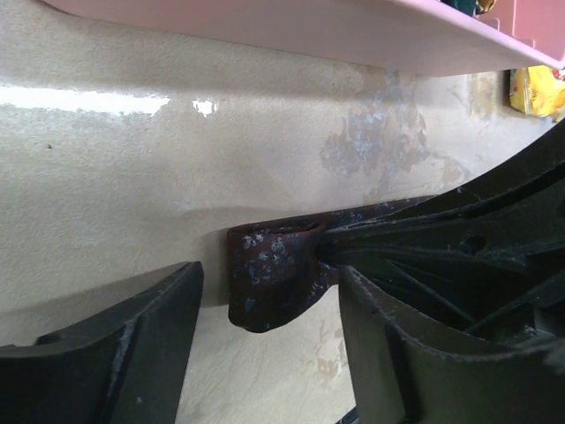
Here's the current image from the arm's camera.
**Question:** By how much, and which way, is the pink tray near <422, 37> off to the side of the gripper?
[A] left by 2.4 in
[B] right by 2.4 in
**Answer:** [B]

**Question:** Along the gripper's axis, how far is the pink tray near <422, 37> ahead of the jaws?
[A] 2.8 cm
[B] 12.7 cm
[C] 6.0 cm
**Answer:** [C]

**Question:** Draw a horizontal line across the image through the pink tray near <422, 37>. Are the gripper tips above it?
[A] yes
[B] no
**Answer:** [B]

